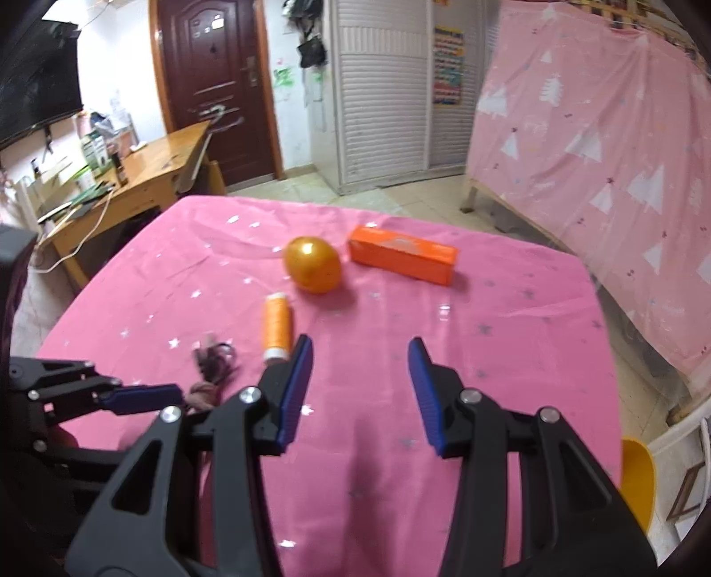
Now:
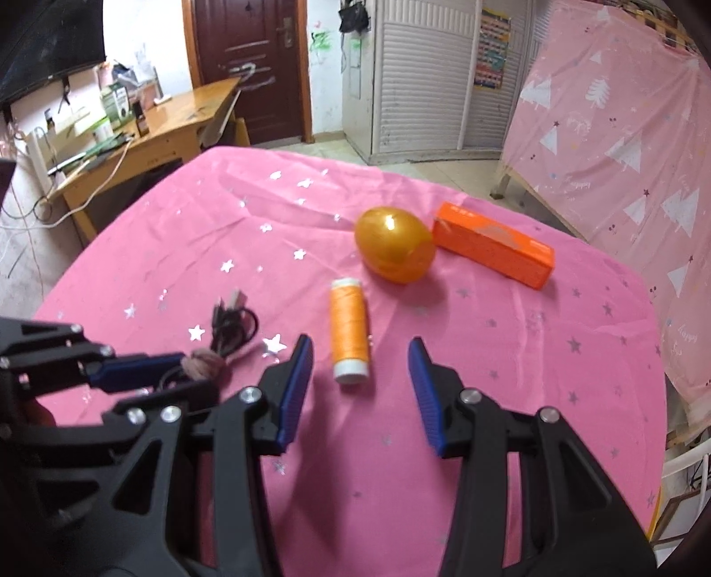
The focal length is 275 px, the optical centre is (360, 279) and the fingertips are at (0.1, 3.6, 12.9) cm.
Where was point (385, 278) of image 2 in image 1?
[307, 291]
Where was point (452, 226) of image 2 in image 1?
[362, 243]
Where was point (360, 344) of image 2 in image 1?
[281, 338]
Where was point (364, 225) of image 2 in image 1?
[288, 253]
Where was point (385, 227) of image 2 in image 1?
[301, 252]
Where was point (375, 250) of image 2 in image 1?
[295, 270]
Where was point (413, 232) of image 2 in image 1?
[322, 253]
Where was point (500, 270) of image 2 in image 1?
[409, 274]
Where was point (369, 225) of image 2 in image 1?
[291, 252]
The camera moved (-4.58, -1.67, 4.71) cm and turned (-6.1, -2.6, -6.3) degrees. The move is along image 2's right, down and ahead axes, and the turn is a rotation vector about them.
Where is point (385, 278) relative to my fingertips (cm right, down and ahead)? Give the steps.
Same point in image 1: (307, 291)
Lens distortion: small
With the camera's turn undone = (307, 291) rotated by (6.1, 2.6, 6.3) degrees = (320, 257)
Parallax in x = 320 - 385 = -65 px
Pixels from centre = 320 - 360 = -40 px
Depth = (focal length · move right - pixels from centre · move ahead) / parallax = (275 · (-4.58) - (-40) · 4.71) / (-65) = (-1259.5 - (-188.4)) / (-65) = -1071.1 / (-65) = 16.5 cm
Right of the camera = (x - centre x) · depth / focal length = (385 - 360) · 16.5 / 275 = 1.5 cm
Down from the camera = (y - centre y) · depth / focal length = (278 - 279) · 16.5 / 275 = -0.1 cm
From the fingertips = (right, down, depth) - fingertips = (1.5, -0.1, 16.5) - (0.1, 3.6, 12.9) = (1.4, -3.7, 3.6) cm
Is that point where the fingertips would close? no
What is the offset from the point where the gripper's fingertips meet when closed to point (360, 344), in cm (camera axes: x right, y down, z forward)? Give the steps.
Same point in image 1: (281, 338)
Lens distortion: small
With the camera's turn undone = (281, 338) rotated by (6.1, 2.6, 6.3) degrees = (291, 299)
Parallax in x = 291 - 360 = -69 px
Pixels from centre = 291 - 360 = -69 px
Depth = (focal length · move right - pixels from centre · move ahead) / parallax = (275 · (-4.58) - (-69) · 4.71) / (-69) = (-1259.5 - (-324.99)) / (-69) = -934.51 / (-69) = 13.5 cm
Right of the camera = (x - centre x) · depth / focal length = (360 - 360) · 13.5 / 275 = 0.0 cm
Down from the camera = (y - centre y) · depth / focal length = (344 - 279) · 13.5 / 275 = 3.2 cm
From the fingertips = (right, down, depth) - fingertips = (0.0, 3.2, 13.5) - (0.1, 3.6, 12.9) = (-0.1, -0.4, 0.6) cm
Is that point where the fingertips would close? maybe
